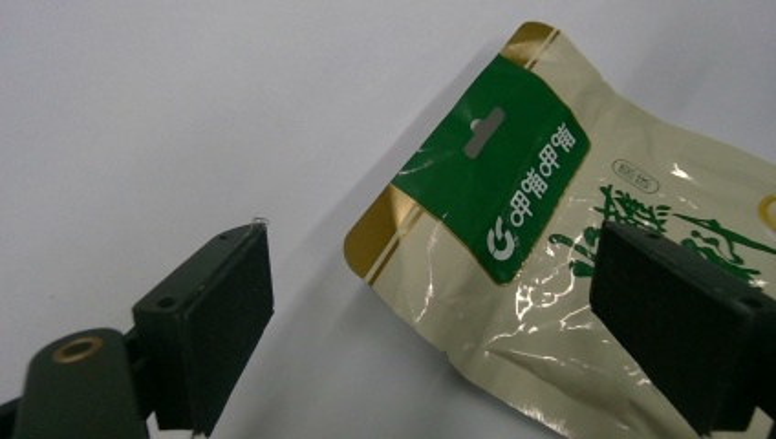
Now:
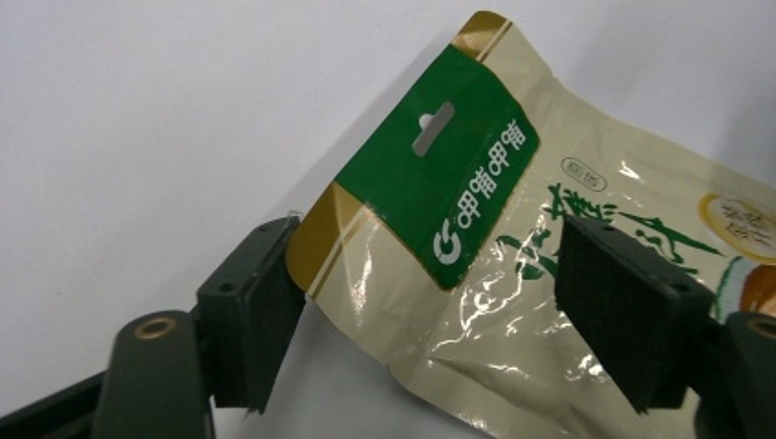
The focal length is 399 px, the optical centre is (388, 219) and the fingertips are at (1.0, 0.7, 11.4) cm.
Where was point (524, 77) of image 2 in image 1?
[573, 83]
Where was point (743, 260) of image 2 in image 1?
out of view
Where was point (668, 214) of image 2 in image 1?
[726, 216]
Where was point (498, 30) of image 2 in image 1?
[546, 39]
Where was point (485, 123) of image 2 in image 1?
[535, 127]
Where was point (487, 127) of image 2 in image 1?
[537, 130]
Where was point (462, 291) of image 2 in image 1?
[517, 286]
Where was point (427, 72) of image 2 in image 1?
[477, 80]
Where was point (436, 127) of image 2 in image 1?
[487, 131]
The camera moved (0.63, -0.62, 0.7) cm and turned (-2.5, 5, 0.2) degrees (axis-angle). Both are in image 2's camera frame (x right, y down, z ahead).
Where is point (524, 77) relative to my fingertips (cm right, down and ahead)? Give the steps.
Same point in image 1: (573, 83)
Lens distortion: small
Corrected for the turn = (573, 83) rotated by (2.5, -5, -0.2) degrees = (534, 68)
Parallax in x = 534 - 524 = 10 px
Pixels from centre = 534 - 388 = 146 px
Depth = (focal length * move right - pixels from centre * move ahead) / parallax = (399 * 0.63 - 146 * 0.7) / 10 = (251.37 - 102.2) / 10 = 149.17 / 10 = 14.9 cm
Right of the camera = (x - centre x) * depth / focal length = (524 - 388) * 14.9 / 399 = 5.1 cm
Down from the camera = (y - centre y) * depth / focal length = (77 - 219) * 14.9 / 399 = -5.3 cm
From the fingertips = (right, down, depth) - fingertips = (5.1, -5.3, 14.9) - (1.0, 0.7, 11.4) = (4.1, -6.0, 3.5) cm
Between the fingers? no
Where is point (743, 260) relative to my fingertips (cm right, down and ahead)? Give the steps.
Same point in image 1: out of view, so can't triangulate
Depth ~ 11.9 cm
Right of the camera = (x - centre x) * depth / focal length = (743 - 388) * 11.9 / 399 = 10.6 cm
Down from the camera = (y - centre y) * depth / focal length = (260 - 219) * 11.9 / 399 = 1.2 cm
From the fingertips = (right, down, depth) - fingertips = (10.6, 1.2, 11.9) - (1.0, 0.7, 11.4) = (9.6, 0.5, 0.5) cm
Between the fingers? no
